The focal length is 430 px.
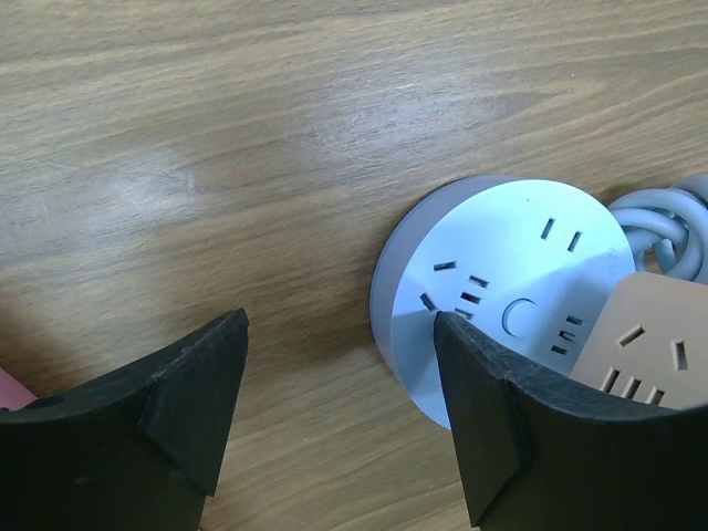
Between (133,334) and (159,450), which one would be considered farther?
(133,334)

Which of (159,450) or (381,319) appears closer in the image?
(159,450)

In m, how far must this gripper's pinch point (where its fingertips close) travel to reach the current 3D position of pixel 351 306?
0.02

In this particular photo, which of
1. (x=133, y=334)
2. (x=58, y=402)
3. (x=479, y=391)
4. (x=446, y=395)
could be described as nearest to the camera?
(x=58, y=402)

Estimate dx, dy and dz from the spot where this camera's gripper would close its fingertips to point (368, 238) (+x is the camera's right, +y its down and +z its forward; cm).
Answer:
(1.0, -2.9, 1.9)

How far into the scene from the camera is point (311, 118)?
0.15 m

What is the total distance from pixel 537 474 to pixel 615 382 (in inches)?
2.81

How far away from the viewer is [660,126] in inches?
7.60

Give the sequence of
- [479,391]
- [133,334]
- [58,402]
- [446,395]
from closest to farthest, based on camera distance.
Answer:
[58,402]
[479,391]
[446,395]
[133,334]

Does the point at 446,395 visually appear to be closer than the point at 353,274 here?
Yes

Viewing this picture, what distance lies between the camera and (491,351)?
0.10 metres

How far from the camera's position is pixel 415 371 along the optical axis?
0.505ft

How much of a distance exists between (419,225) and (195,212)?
78 mm

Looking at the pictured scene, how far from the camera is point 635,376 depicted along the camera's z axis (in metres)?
0.12

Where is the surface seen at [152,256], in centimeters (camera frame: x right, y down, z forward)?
(-7.1, -0.5, 14.9)

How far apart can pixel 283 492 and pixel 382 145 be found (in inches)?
5.81

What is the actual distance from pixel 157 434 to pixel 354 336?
0.328ft

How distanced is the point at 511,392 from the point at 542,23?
0.15 meters

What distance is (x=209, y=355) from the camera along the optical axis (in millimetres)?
112

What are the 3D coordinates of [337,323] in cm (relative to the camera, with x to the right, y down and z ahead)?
(-0.8, 2.1, 17.2)

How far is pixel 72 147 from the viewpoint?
13.6 cm

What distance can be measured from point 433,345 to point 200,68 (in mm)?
122

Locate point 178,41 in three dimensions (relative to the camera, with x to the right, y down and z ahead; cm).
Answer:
(-5.7, -7.4, 13.8)

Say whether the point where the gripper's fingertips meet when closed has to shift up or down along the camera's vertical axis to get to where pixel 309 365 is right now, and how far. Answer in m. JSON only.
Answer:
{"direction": "down", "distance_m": 0.021}

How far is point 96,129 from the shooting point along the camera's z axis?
137 mm

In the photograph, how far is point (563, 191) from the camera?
148mm

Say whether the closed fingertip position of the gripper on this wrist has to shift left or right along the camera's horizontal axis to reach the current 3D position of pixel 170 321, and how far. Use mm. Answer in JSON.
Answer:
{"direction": "left", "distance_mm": 61}
